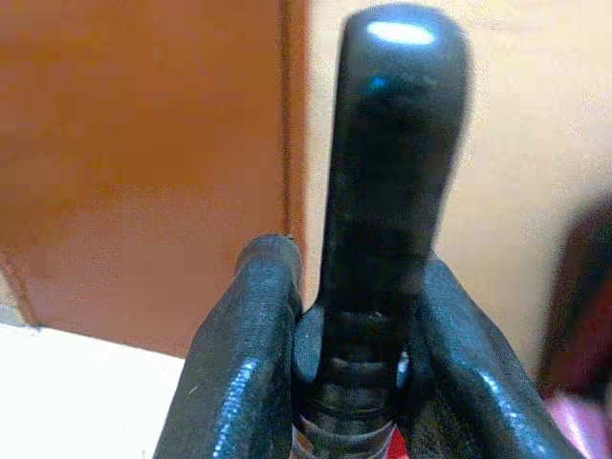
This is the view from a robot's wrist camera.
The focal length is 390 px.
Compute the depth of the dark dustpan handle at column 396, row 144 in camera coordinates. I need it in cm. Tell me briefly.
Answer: The depth of the dark dustpan handle at column 396, row 144 is 5.3 cm.
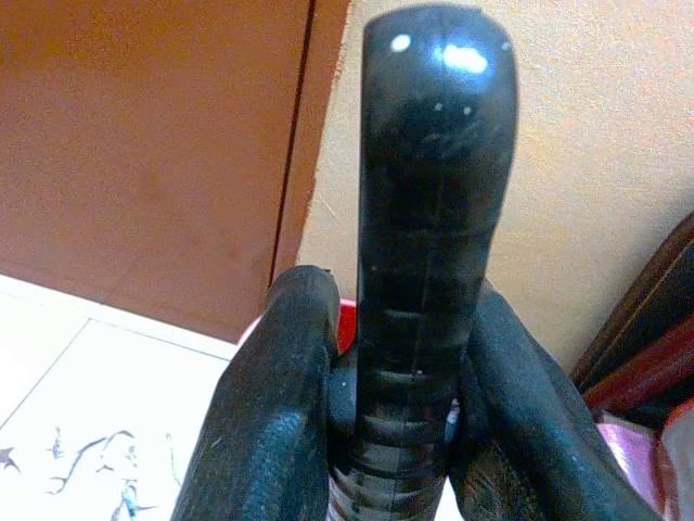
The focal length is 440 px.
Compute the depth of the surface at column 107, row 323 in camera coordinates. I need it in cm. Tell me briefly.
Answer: The depth of the surface at column 107, row 323 is 88.8 cm.
